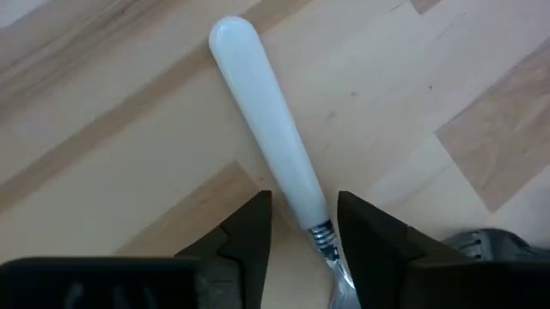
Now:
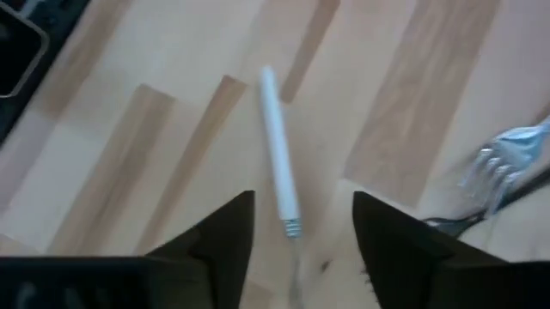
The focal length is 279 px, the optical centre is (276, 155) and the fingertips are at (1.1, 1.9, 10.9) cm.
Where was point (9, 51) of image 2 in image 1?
out of view
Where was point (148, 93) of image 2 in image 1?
out of view
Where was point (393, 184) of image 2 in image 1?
[485, 173]
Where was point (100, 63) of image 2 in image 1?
out of view
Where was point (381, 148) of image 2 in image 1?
[495, 124]
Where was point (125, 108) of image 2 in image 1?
out of view
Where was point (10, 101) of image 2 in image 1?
out of view
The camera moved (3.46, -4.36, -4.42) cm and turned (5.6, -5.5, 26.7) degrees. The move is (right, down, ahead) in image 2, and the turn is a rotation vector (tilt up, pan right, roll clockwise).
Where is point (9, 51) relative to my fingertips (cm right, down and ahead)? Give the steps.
Same point in image 1: out of view, so can't triangulate
Estimated depth ≈ 14.5 cm
Right of the camera = (x − centre x) × depth ÷ focal length = (9 − 276) × 14.5 ÷ 279 = -13.9 cm
Down from the camera = (y − centre y) × depth ÷ focal length = (51 − 155) × 14.5 ÷ 279 = -5.4 cm
From the fingertips = (right, down, depth) − fingertips = (-13.9, -5.4, 14.5) − (1.1, 1.9, 10.9) = (-15.0, -7.3, 3.6) cm
Between the fingers? no
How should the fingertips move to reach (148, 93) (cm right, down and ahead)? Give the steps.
Same point in image 1: out of view, so can't triangulate
Estimated depth ≈ 16.7 cm
Right of the camera = (x − centre x) × depth ÷ focal length = (148 − 276) × 16.7 ÷ 279 = -7.7 cm
Down from the camera = (y − centre y) × depth ÷ focal length = (93 − 155) × 16.7 ÷ 279 = -3.7 cm
From the fingertips = (right, down, depth) − fingertips = (-7.7, -3.7, 16.7) − (1.1, 1.9, 10.9) = (-8.8, -5.6, 5.8) cm
Between the fingers? no
